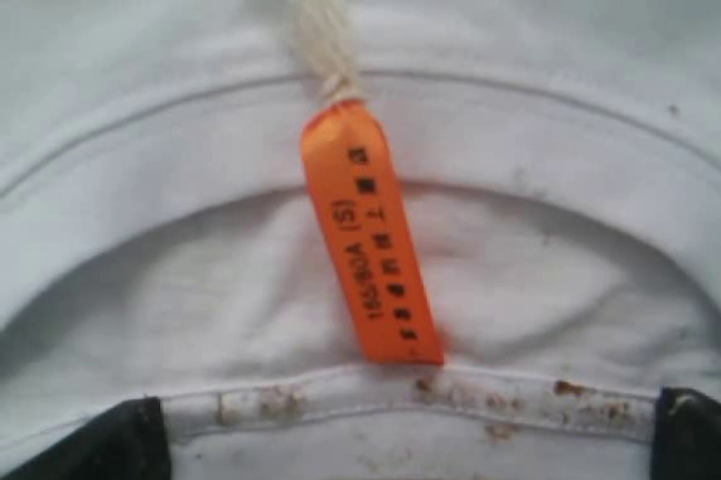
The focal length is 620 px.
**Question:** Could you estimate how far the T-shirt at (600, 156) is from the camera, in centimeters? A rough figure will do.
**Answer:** 11

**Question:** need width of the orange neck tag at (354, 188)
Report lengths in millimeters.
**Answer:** 13

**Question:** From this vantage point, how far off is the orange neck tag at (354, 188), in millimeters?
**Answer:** 90

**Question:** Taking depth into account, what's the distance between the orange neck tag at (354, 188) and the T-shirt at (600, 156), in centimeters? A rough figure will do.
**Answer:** 4

